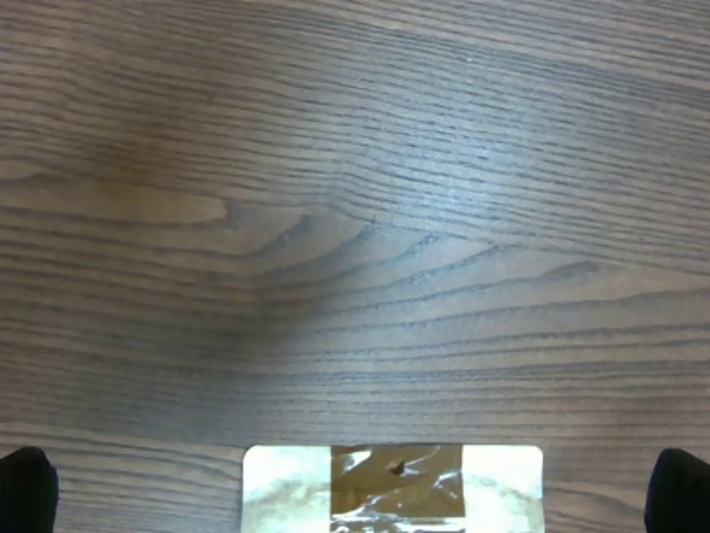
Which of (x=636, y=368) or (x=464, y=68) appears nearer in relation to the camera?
(x=464, y=68)

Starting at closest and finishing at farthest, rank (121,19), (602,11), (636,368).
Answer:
(121,19), (602,11), (636,368)

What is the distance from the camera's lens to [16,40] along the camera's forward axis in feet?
0.796

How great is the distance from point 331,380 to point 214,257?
0.083 m

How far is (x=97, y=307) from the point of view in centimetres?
26.2

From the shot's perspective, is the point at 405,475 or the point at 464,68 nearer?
the point at 464,68

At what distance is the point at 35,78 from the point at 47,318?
0.109 m

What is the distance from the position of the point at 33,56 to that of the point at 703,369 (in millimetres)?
364

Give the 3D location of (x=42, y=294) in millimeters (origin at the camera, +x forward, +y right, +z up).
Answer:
(259, -147, -13)

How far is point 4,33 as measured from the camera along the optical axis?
0.242 metres

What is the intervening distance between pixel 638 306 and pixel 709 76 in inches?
4.58

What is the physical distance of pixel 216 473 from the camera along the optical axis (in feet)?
0.920

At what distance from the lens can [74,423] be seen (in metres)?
0.269

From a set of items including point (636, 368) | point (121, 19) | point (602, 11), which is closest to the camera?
point (121, 19)

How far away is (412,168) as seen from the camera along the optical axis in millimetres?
268

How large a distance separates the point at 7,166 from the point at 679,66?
31.9 cm

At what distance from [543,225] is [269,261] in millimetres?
135

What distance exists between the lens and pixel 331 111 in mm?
261

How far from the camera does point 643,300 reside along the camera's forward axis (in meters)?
0.290

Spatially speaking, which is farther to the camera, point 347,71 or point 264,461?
point 264,461

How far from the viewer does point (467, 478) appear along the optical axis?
29.1 centimetres

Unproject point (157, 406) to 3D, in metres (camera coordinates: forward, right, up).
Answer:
(0.272, -0.098, -0.069)

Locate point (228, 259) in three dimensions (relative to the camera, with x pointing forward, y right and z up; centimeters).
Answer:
(26.6, -6.0, 0.3)
